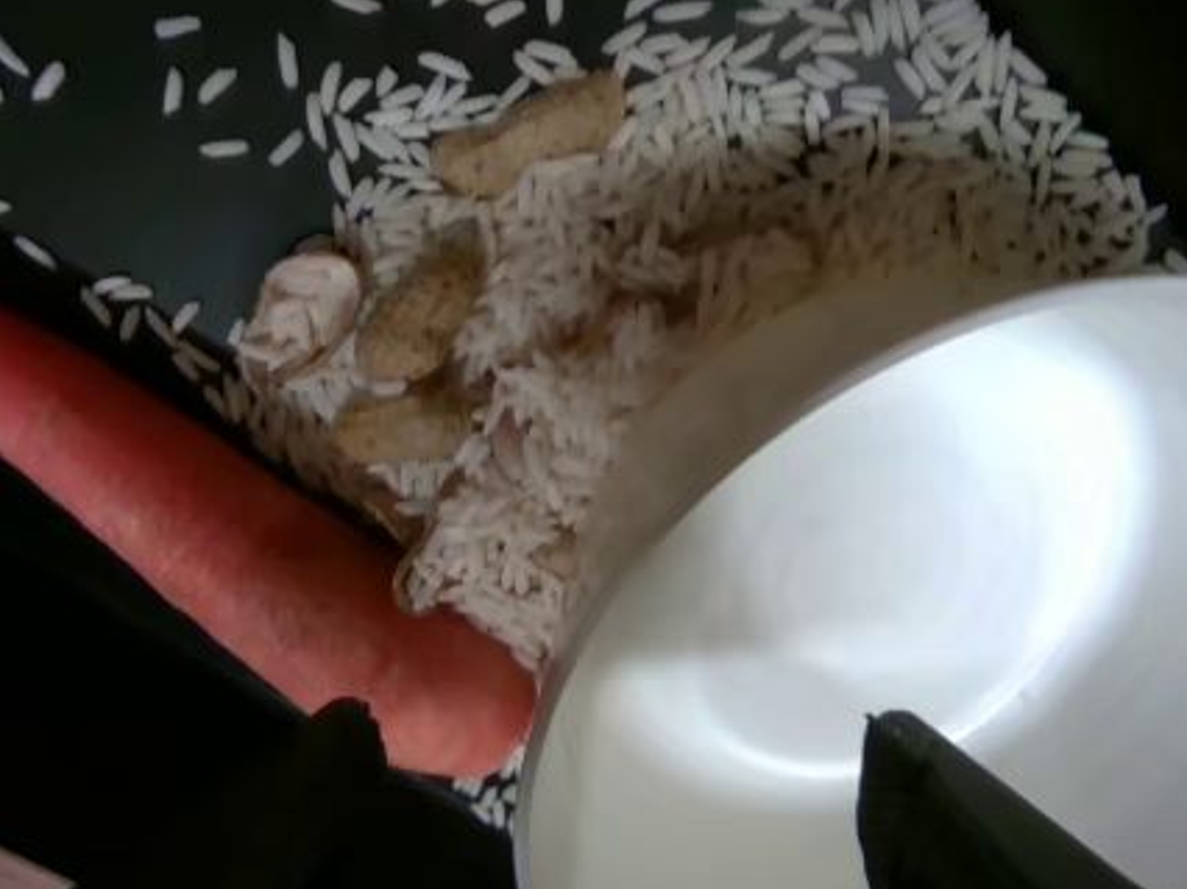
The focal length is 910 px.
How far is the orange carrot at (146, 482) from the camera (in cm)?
13.0
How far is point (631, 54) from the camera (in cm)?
12.2
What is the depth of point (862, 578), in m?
0.146
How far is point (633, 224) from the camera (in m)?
0.130
